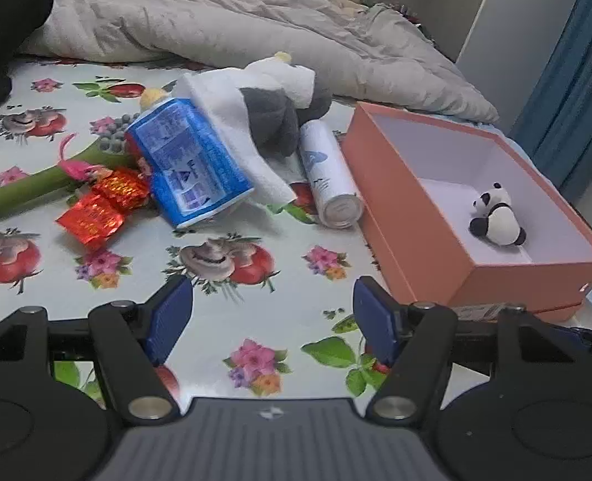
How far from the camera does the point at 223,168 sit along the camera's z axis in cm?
45.4

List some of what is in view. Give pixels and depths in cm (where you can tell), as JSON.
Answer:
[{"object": "small panda plush", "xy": [497, 220], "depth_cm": 61.4}, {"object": "blue packet", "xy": [189, 165], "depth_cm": 46.7}, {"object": "grey duvet", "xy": [231, 12]}, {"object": "white spray can", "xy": [328, 181], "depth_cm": 54.6}, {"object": "orange box", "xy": [414, 195], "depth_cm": 46.1}, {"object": "grey-and-white plush", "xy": [269, 101], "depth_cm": 54.2}]

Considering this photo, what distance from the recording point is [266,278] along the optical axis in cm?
45.4

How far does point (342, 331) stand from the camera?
0.427 metres

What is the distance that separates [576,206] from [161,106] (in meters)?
2.676

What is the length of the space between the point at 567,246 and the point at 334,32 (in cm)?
81.3

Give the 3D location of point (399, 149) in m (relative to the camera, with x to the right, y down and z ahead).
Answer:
(0.176, -0.151, 0.679)

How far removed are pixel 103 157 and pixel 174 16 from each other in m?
0.442

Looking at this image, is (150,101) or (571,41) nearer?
(150,101)

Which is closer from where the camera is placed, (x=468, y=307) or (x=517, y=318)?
(x=517, y=318)

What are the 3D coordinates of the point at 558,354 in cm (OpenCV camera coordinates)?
(5.6, 2.6, 7.4)

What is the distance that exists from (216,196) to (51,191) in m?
0.199

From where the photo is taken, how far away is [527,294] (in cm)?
43.3

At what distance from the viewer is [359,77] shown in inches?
34.25

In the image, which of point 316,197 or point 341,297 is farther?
point 316,197

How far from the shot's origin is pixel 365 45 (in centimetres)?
108.0

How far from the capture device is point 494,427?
55mm

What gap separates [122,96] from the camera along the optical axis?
62.2cm
